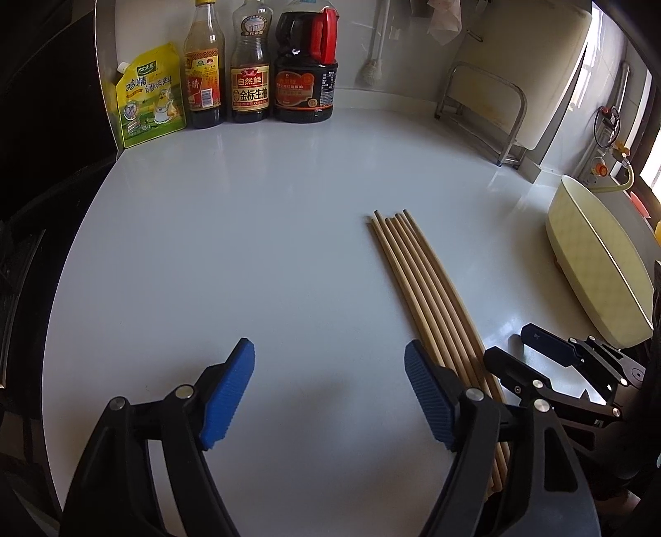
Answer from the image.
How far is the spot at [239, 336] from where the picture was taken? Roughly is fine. 0.15 m
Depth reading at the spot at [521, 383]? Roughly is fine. 0.10 m
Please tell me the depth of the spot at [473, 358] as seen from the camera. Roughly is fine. 0.15 m
